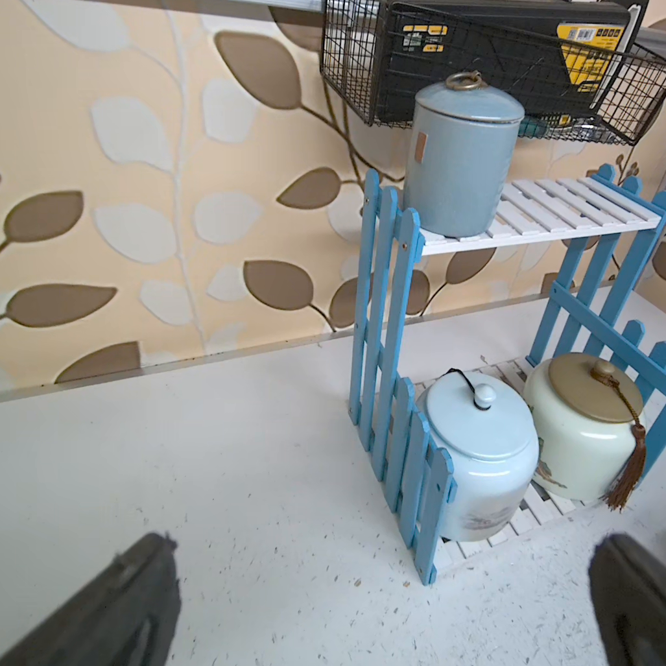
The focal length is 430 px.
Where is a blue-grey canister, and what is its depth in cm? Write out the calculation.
Location: (465, 126)
Edges: (410, 140), (508, 167)
Size in the image = √((508 − 410)² + (167 − 140)²) = 102 px
True size ≈ 7.4 cm
Distance from the camera = focal length × true size ÷ size in the image = 430 × 7.4 ÷ 102 = 31.2 cm
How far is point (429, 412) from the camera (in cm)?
39.0
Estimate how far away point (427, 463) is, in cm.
35.7
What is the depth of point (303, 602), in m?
0.378
